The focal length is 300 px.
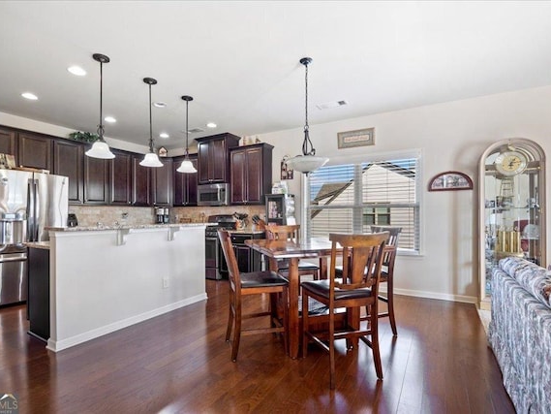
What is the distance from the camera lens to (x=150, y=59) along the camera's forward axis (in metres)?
2.86

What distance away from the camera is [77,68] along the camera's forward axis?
296 centimetres

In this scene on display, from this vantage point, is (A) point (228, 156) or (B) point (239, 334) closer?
(B) point (239, 334)

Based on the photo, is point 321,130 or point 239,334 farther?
point 321,130

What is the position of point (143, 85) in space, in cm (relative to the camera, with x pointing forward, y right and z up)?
(343, -153, 141)

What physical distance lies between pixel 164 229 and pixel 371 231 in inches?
105

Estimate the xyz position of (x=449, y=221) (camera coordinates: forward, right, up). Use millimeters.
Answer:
(4031, 2306, -192)

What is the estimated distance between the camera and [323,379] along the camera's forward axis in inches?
79.9

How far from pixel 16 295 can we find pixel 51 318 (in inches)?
73.6

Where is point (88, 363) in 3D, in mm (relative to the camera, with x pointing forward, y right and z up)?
(2216, -1413, -1177)

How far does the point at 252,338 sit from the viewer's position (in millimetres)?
2696

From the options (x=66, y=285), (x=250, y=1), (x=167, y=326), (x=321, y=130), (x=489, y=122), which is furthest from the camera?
(x=321, y=130)

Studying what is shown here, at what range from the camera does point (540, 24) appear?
2412 millimetres

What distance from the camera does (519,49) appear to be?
109 inches

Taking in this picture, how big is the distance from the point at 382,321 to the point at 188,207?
15.3 ft

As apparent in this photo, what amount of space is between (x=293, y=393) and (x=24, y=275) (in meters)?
3.88

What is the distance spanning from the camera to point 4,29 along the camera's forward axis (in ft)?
7.71

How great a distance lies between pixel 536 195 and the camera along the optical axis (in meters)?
3.54

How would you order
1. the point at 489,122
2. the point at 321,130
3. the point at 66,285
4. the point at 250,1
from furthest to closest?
the point at 321,130
the point at 489,122
the point at 66,285
the point at 250,1

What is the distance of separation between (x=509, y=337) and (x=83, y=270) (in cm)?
326

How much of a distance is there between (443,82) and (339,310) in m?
2.81

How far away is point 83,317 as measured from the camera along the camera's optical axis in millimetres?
2620

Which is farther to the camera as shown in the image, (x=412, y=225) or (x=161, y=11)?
(x=412, y=225)
